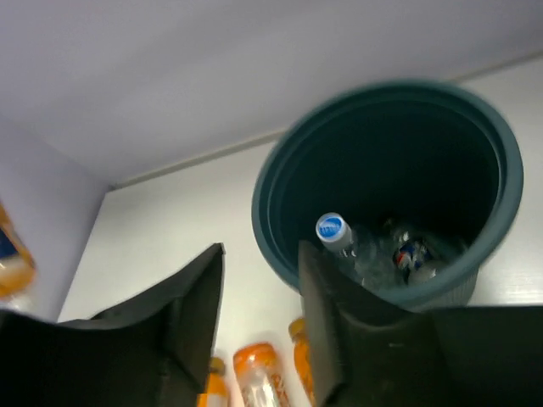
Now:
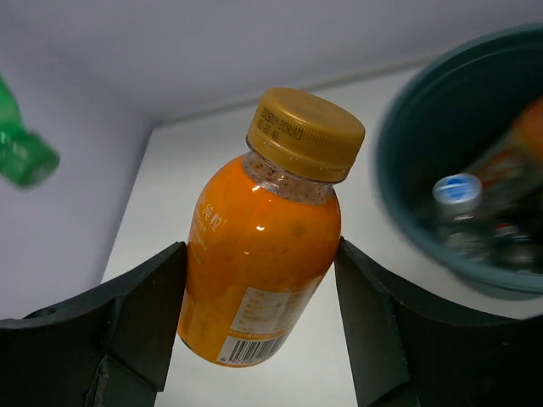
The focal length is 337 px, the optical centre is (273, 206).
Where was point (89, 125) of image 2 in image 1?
[34, 195]
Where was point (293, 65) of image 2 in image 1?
[225, 129]
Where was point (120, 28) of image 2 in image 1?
[62, 105]
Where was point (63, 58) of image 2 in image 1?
[9, 135]
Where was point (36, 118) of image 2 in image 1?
out of view
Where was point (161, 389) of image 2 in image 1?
on the gripper
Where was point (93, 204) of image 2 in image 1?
[36, 273]
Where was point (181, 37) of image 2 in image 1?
[120, 110]
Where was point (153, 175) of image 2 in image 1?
[101, 239]
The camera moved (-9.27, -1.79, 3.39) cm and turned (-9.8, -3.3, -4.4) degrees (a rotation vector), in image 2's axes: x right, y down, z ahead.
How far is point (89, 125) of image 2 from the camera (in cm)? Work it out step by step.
Match in image 1: (34, 195)
Lens distortion: small
Corrected for the turn = (34, 195) rotated by (9.8, 3.3, 4.4) degrees = (60, 120)
Shift in x = 60 − 89 = -29 px
Pixels from centre = 60 − 273 = -213 px
Depth = (focal length × move right − pixels from centre × move ahead) / shift = (337 × (-9.27) − (-213) × 3.39) / (-29) = (-3123.99 − (-722.07)) / (-29) = -2401.92 / (-29) = 82.8 cm
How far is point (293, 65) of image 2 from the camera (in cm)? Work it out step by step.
Match in image 1: (225, 129)
Lens distortion: small
Corrected for the turn = (225, 129) rotated by (9.8, 3.3, 4.4) degrees = (251, 63)
Shift in x = 251 − 293 = -42 px
Pixels from centre = 251 − 273 = -22 px
Depth = (focal length × move right − pixels from centre × move ahead) / shift = (337 × (-9.27) − (-22) × 3.39) / (-42) = (-3123.99 − (-74.58)) / (-42) = -3049.41 / (-42) = 72.6 cm
